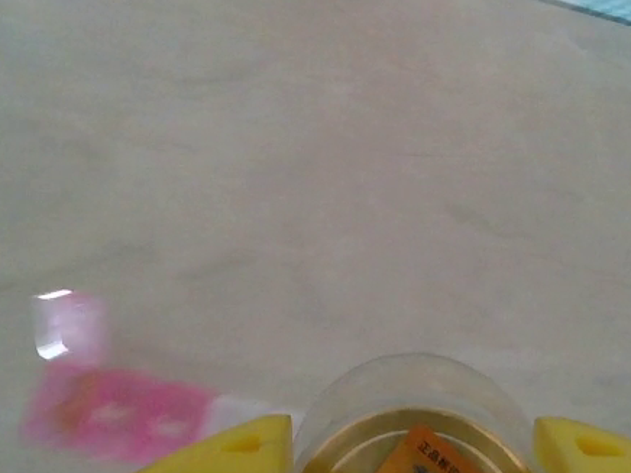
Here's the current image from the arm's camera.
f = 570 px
Q1. Estimate how far from the lens the spot at pixel (379, 136) is.
(A) 292.5 cm (B) 35.8 cm (C) 72.1 cm (D) 145.2 cm
A1. (B)

Q2. For the spot at pixel (57, 466) and the spot at pixel (511, 109), which is farther from the camera?
(A) the spot at pixel (511, 109) (B) the spot at pixel (57, 466)
A2. (A)

Q3. Depth-wise, the spot at pixel (210, 10) or the spot at pixel (280, 389): which comes first?
(A) the spot at pixel (280, 389) (B) the spot at pixel (210, 10)
A3. (A)

Q4. Find the distance between the spot at pixel (595, 18) and the camera.
(A) 21.6 cm (B) 38.8 cm
A4. (B)

Q5. Could you estimate how far the spot at pixel (249, 90) is from the camera?
(A) 72.1 cm (B) 37.6 cm
A5. (B)

